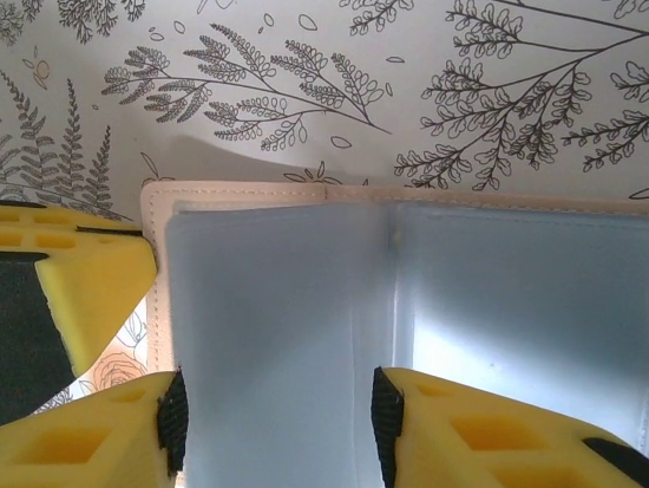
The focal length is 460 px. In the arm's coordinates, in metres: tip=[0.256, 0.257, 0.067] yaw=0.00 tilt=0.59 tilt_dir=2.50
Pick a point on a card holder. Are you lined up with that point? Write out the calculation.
Card holder: pixel (519, 304)
Where the gripper would land: (346, 328)
Gap right in the picture ~ 0.043 m
Gap up in the picture ~ 0.010 m
Picture right, in the arm's axes = (cos(yaw), sin(yaw)) = (cos(0.00), sin(0.00)) = (1.000, 0.000)
Picture up, in the arm's axes = (-sin(yaw), cos(yaw)) = (0.000, 1.000)
Move = gap right * picture right + gap up * picture up = 0.043 * (1.000, 0.000) + 0.010 * (0.000, 1.000) = (0.043, 0.010) m
Goal = tip + move = (0.256, 0.257) + (0.043, 0.010) = (0.299, 0.267) m
Distance to move = sqrt(0.043**2 + 0.010**2) = 0.044 m
Lined up (within 0.02 m)? 0.044 >= 0.02, so no
